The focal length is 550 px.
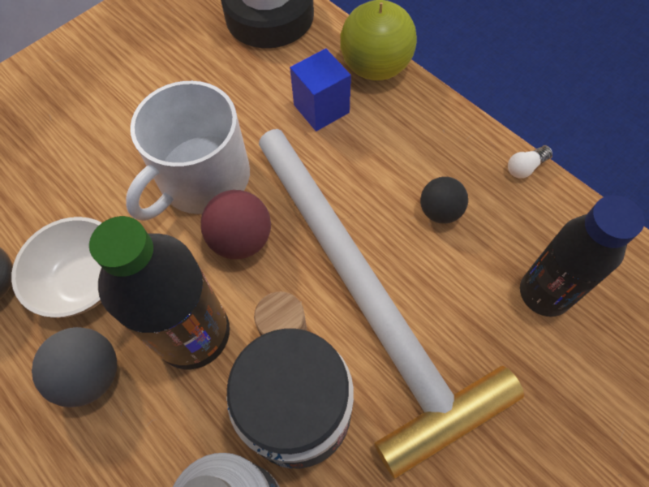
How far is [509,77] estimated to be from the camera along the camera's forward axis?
147.2cm

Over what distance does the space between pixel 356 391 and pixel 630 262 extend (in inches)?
9.97

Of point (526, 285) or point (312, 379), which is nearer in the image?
point (312, 379)

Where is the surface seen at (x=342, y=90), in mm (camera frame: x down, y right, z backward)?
(-138, 16, -496)

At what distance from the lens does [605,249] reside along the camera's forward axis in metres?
0.34

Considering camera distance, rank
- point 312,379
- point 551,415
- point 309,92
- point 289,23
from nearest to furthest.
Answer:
point 312,379, point 551,415, point 309,92, point 289,23

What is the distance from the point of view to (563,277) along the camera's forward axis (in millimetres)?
380

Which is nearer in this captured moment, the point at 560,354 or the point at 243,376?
the point at 243,376

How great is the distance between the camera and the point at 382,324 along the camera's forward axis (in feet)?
1.36

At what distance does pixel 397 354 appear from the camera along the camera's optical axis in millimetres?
407

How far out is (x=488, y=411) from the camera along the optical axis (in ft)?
1.27

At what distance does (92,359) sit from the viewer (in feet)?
1.26

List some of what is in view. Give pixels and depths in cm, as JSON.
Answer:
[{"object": "ball", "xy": [74, 367], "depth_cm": 37.6}, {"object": "block", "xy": [320, 89], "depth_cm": 47.8}, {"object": "mug", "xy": [186, 137], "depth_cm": 51.3}, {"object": "jar", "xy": [290, 398], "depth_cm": 32.4}]

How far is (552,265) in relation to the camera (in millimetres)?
385

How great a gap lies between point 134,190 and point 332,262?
16.5cm

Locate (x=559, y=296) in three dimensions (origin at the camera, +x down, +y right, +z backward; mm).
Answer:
(39, 172, -403)

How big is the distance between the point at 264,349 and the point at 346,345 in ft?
0.36

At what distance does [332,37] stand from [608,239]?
36.2 cm
